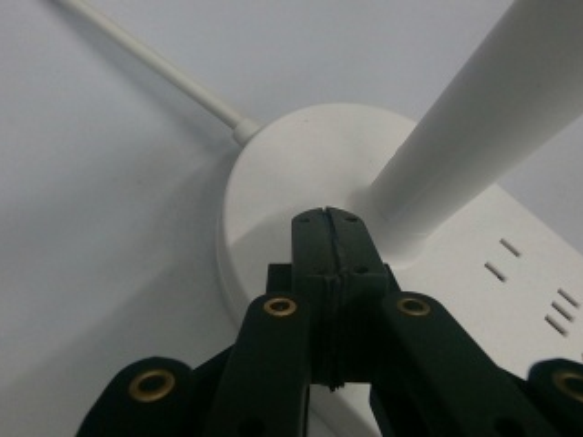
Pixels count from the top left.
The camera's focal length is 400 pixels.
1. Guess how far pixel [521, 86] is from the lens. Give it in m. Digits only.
0.07
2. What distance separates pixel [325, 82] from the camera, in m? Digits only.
0.19
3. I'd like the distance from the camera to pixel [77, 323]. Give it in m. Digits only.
0.12
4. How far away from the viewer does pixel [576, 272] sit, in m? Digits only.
0.14
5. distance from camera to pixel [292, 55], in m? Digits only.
0.20
